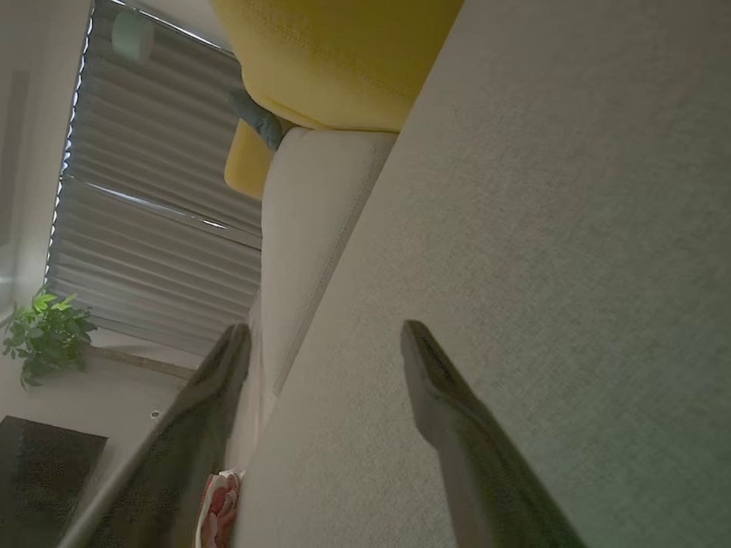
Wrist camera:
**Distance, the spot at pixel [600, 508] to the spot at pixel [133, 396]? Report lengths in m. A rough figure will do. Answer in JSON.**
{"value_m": 3.77}

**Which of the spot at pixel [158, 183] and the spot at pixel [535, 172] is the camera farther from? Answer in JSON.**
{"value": "spot at pixel [158, 183]"}

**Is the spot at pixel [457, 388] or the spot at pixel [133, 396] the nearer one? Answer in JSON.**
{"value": "spot at pixel [457, 388]"}

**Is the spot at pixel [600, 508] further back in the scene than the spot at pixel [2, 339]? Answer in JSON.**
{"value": false}

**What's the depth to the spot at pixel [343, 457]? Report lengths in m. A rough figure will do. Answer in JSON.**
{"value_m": 0.26}

